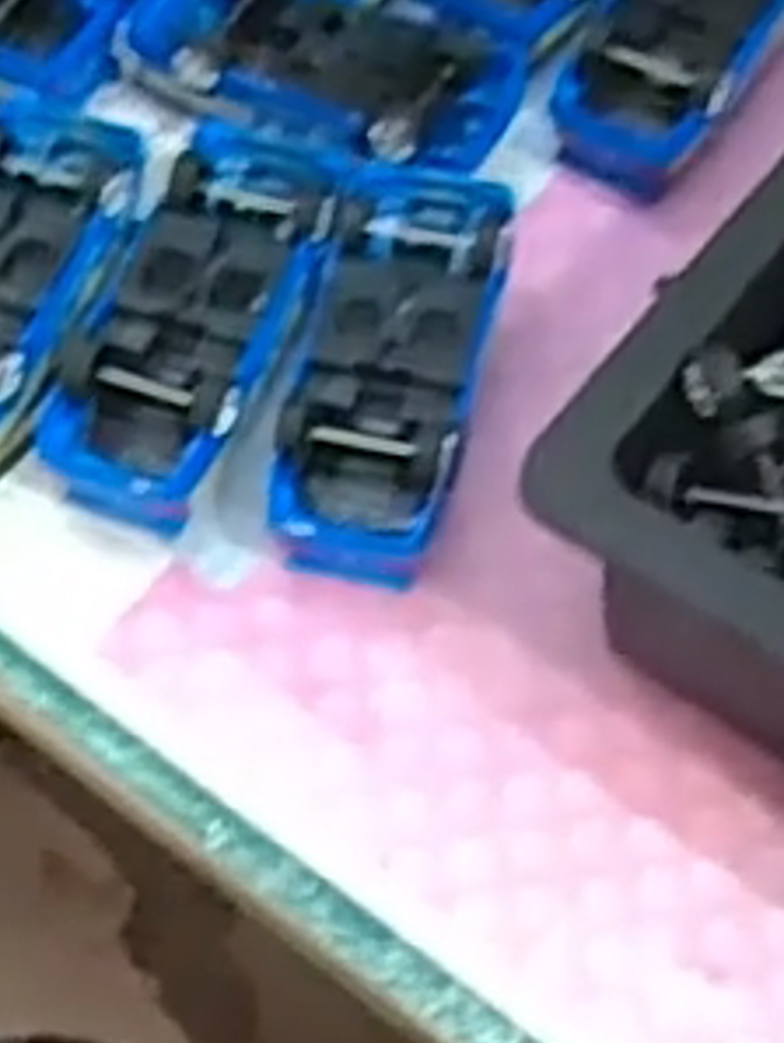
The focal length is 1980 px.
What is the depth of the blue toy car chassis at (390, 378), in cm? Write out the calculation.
Edges: (431, 172), (333, 575)
True span ≈ 12.5 cm
Apparent span = √((431 − 333)² + (575 − 172)²) = 415 px
Depth = focal length × true span / apparent span = 1980 × 12.5 / 415 = 59.6 cm
